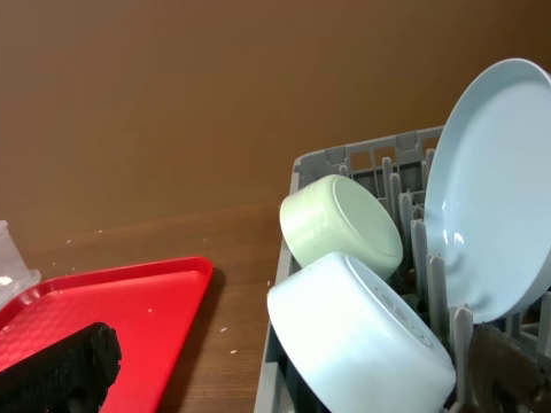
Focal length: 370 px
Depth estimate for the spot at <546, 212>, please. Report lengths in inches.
I'd estimate 9.0 in.

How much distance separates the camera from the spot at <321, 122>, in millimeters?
I'd estimate 583 mm.

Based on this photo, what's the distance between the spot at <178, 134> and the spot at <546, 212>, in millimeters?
531 mm or so.

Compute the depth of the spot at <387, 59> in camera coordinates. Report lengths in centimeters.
52.8 cm or so.

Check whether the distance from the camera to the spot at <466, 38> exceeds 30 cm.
Yep

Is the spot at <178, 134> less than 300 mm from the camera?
Nope

